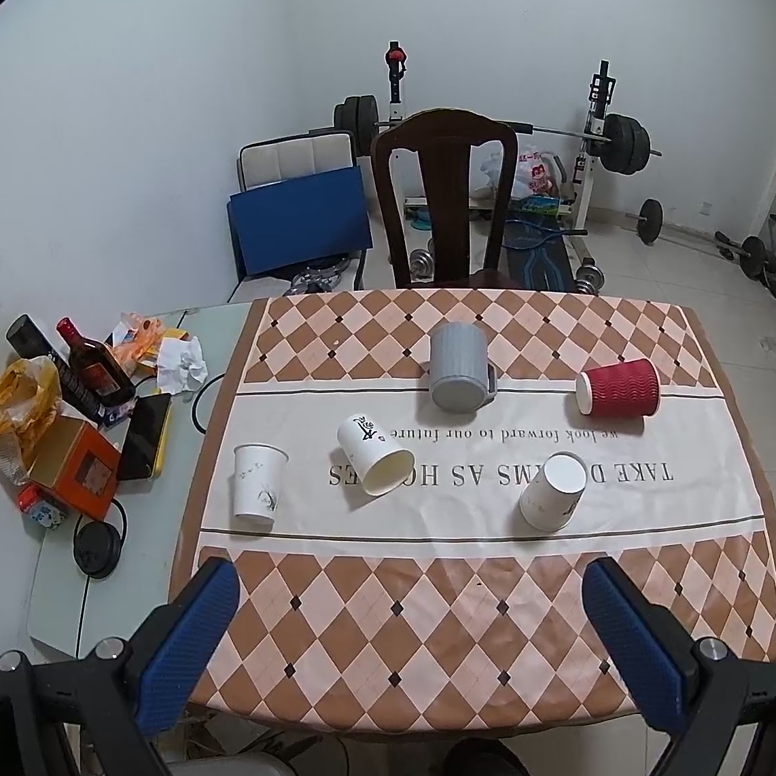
Prompt: Mirror this picture across its horizontal midline: is the orange box at (83, 470) now left or right of centre?
Response: left

Prompt: If a vertical crop line were drawn between the white paper cup at (257, 484) and the grey mug, which side, left or right, should you keep to retain the grey mug?
Response: right

Prompt: If the grey mug were moved slightly rightward in the frame, would it get farther from the red ribbed cup at (618, 389) in the image?
Response: no

Prompt: To slide the red ribbed cup at (618, 389) horizontally in the image until it touches the dark bottle at (90, 372), which way does the red ribbed cup at (618, 389) move, right or left?
Response: left

Prompt: Would the white paper cup at (257, 484) appear on the right or left if this photo were shown mirrored?
Response: right

